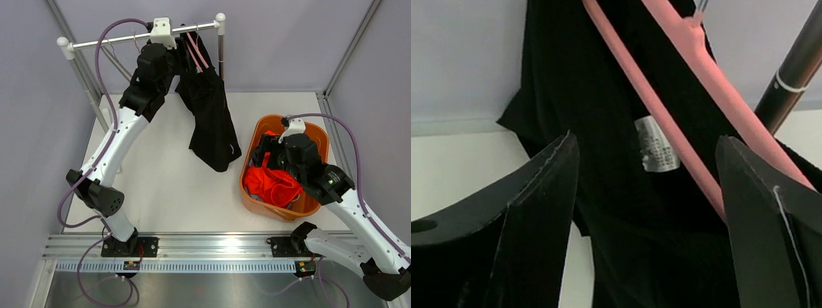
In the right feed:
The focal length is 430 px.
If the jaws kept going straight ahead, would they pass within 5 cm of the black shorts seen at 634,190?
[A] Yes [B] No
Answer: B
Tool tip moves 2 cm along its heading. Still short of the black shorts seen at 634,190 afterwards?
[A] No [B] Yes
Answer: B
